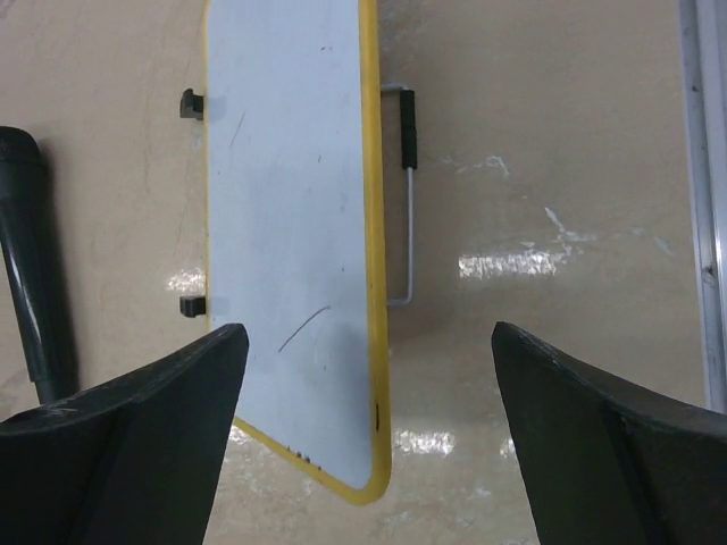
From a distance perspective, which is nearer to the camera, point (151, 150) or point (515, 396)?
point (515, 396)

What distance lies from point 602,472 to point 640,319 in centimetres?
22.4

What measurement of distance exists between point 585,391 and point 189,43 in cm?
39.5

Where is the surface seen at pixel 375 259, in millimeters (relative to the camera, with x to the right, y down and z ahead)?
(1, -7, 154)

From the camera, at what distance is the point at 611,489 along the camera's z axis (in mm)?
75

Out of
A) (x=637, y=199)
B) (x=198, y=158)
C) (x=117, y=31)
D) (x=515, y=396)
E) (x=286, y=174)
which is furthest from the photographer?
(x=117, y=31)

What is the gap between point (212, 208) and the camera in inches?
12.14

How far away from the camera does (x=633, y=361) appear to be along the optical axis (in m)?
0.267

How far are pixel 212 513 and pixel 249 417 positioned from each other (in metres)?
0.152

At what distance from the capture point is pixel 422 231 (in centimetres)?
30.4

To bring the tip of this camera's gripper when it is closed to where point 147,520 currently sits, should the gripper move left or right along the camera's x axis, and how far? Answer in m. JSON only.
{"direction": "left", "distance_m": 0.042}

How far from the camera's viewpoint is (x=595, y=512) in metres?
0.081

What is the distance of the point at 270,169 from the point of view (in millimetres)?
224

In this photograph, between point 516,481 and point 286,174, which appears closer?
point 286,174

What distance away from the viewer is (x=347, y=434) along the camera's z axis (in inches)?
6.53

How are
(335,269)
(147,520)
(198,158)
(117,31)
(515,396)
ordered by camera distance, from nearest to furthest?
(147,520) < (515,396) < (335,269) < (198,158) < (117,31)

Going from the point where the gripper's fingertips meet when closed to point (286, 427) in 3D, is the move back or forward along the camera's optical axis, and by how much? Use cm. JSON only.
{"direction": "forward", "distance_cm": 5.9}

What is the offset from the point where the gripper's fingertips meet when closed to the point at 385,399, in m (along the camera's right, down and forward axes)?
(0.006, 0.023, 0.004)

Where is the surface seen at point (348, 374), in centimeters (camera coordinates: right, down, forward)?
(-0.9, 3.5, 16.6)

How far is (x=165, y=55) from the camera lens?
0.366 m

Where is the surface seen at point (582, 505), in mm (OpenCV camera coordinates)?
(41, 44, 86)

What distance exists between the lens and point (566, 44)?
0.924 ft

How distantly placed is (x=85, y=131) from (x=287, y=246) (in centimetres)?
30.2

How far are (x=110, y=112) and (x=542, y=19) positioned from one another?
0.349 meters

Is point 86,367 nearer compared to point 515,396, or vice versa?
point 515,396

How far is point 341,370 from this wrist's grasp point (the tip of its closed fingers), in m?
0.028

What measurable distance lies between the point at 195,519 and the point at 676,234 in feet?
0.936
